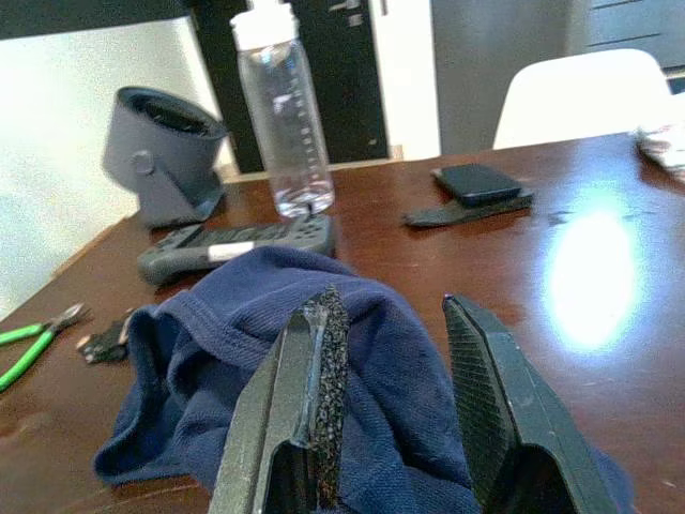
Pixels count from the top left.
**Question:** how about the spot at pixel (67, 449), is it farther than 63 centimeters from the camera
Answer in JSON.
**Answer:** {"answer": false}

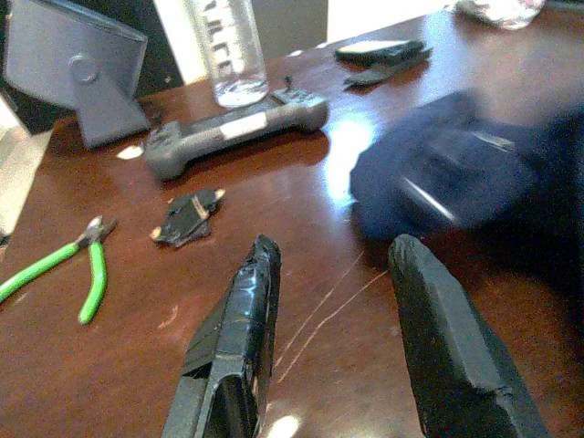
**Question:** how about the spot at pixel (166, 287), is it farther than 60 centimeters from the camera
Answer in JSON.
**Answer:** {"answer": false}

